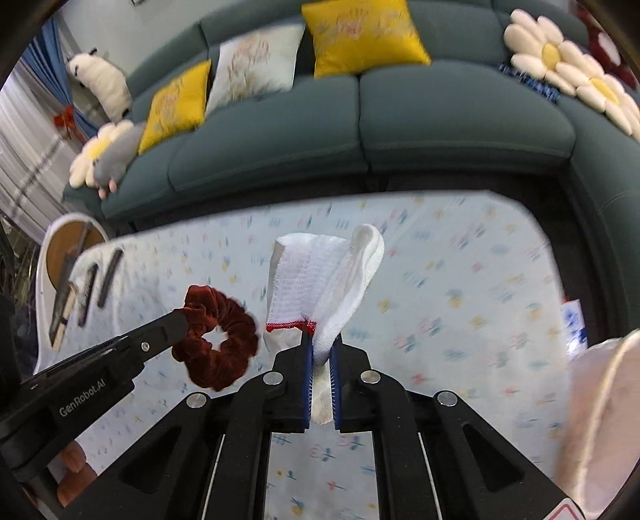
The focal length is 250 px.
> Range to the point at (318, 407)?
Looking through the camera, the point at (318, 407) is about 12.1 cm away.
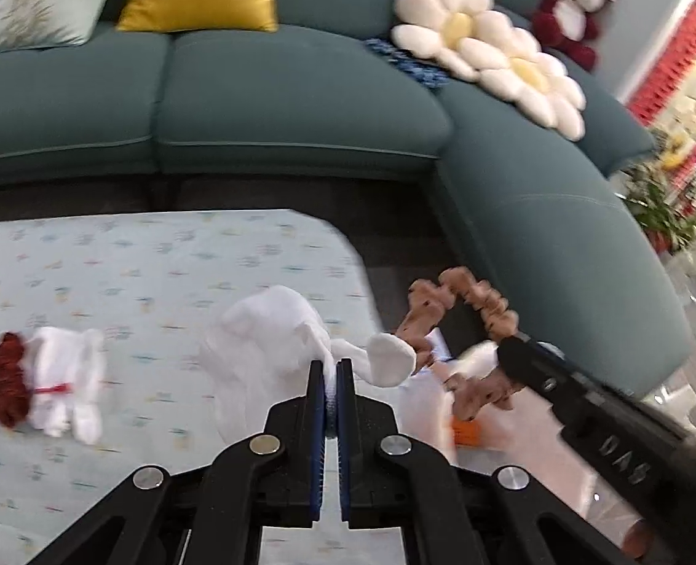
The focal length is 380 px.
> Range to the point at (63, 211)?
Looking through the camera, the point at (63, 211) is about 78.0 cm away.
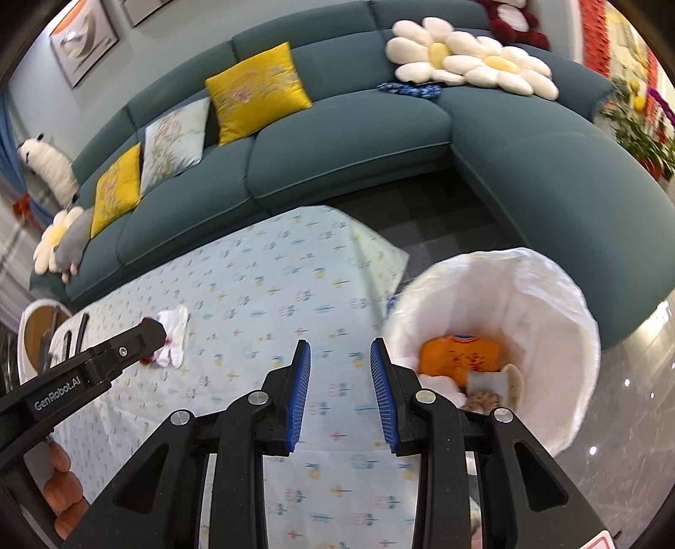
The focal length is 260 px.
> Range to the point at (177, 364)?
Looking through the camera, the point at (177, 364) is about 34.0 cm away.
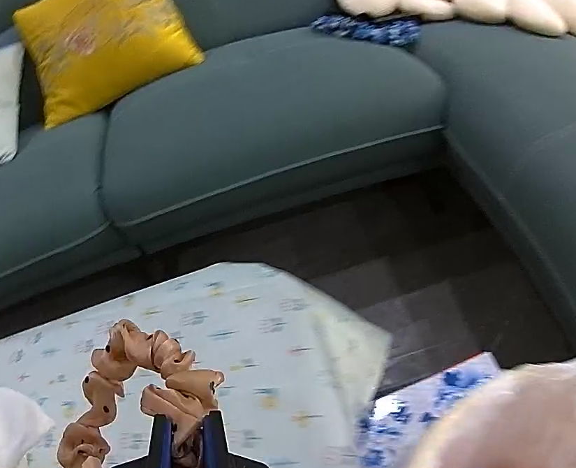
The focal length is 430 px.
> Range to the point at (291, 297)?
Looking through the camera, the point at (291, 297) is about 40.8 cm away.
